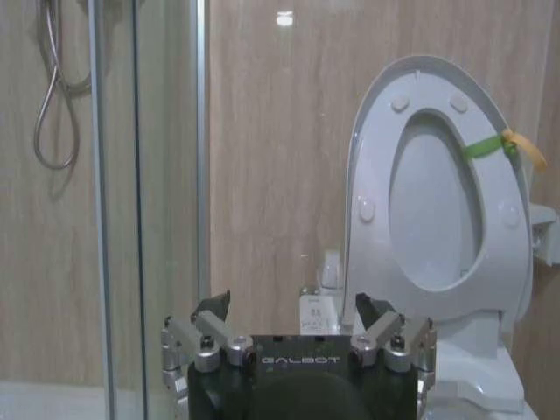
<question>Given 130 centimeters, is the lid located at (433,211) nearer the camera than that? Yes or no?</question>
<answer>Yes.</answer>
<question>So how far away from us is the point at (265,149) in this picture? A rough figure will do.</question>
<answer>91 centimeters.</answer>
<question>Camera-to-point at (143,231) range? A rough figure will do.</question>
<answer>58 centimeters.</answer>
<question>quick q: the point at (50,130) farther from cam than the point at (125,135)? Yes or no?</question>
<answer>Yes.</answer>
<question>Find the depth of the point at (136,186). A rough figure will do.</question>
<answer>54 centimeters.</answer>
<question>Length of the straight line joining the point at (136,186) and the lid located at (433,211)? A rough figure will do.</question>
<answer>64 centimeters.</answer>
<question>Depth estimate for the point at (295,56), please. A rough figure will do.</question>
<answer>90 centimeters.</answer>
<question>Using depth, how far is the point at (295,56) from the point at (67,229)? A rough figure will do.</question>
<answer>88 centimeters.</answer>
